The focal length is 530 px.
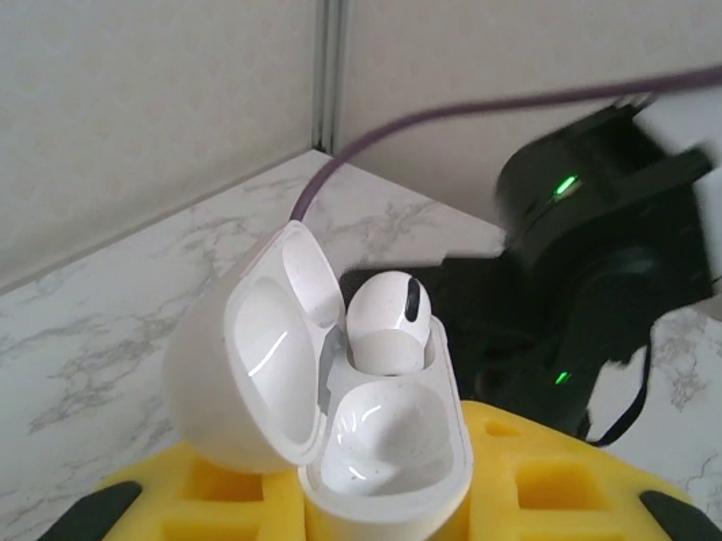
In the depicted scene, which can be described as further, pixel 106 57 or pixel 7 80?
pixel 106 57

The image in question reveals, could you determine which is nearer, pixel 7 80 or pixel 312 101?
pixel 7 80

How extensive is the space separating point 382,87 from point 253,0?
234mm

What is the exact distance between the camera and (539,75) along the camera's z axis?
685mm

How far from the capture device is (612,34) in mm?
614

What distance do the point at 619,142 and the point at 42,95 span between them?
1.742 ft

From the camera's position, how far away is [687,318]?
2.028 feet

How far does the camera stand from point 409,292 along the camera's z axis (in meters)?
0.10

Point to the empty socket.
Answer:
(394,438)

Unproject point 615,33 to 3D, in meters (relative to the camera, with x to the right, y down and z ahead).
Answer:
(0.300, -0.280, 0.611)

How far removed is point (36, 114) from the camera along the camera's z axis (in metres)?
0.52

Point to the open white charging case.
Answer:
(388, 487)

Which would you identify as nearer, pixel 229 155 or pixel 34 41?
pixel 34 41

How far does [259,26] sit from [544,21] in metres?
0.37

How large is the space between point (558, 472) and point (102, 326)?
0.53 meters

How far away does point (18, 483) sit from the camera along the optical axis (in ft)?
1.29

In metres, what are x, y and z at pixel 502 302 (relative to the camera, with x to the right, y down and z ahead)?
(0.060, 0.014, 0.225)

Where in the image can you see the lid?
(245, 351)

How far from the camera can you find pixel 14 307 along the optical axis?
20.90 inches

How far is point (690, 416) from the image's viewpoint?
498 mm
